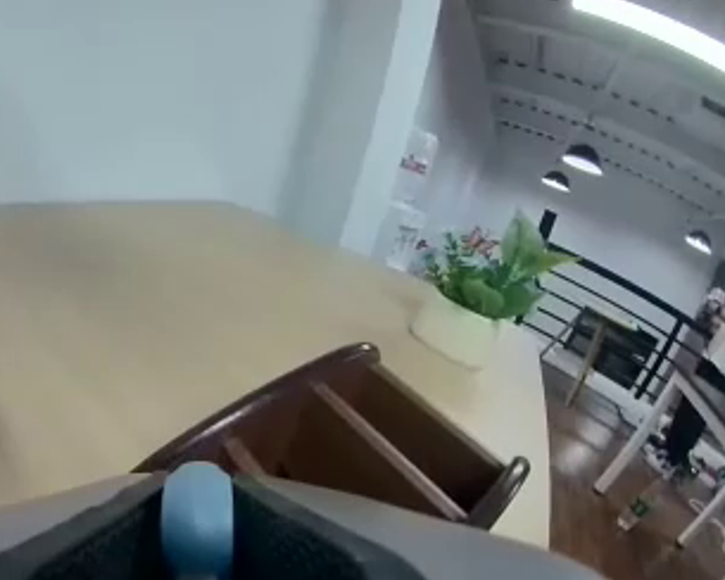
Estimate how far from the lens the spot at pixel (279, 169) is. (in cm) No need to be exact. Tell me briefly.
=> The depth of the spot at pixel (279, 169) is 114 centimeters.
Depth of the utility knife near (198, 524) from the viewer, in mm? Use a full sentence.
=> The utility knife near (198, 524) has a depth from the camera of 77 millimeters.
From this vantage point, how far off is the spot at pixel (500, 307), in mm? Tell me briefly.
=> The spot at pixel (500, 307) sits 517 millimeters from the camera.
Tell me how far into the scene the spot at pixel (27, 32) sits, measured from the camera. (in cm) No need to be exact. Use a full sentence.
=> The spot at pixel (27, 32) appears at a camera distance of 45 centimeters.
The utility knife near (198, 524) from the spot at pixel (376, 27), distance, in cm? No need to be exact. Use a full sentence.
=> The distance of the utility knife near (198, 524) from the spot at pixel (376, 27) is about 167 centimeters.
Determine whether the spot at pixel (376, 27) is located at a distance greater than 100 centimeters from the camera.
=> Yes
